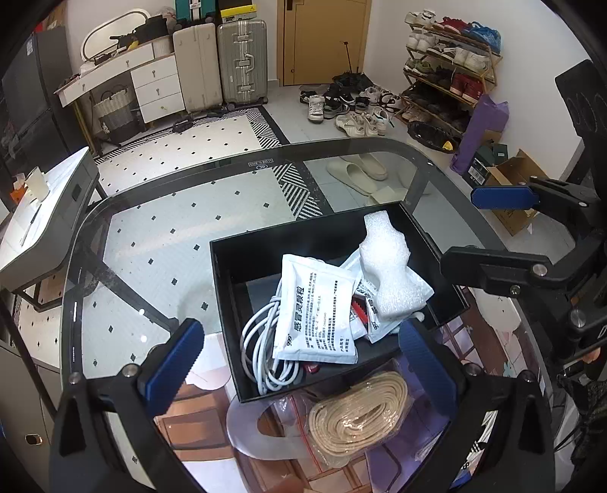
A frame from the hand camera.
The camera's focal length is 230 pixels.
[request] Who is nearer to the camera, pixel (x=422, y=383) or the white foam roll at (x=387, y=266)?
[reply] pixel (x=422, y=383)
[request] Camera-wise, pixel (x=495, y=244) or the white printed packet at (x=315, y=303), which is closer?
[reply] the white printed packet at (x=315, y=303)
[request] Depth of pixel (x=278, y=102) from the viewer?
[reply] about 156.2 centimeters
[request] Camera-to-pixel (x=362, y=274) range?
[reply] about 20.8 centimeters
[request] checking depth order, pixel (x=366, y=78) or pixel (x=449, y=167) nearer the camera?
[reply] pixel (x=449, y=167)
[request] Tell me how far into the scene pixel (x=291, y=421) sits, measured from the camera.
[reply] about 15.8 centimeters
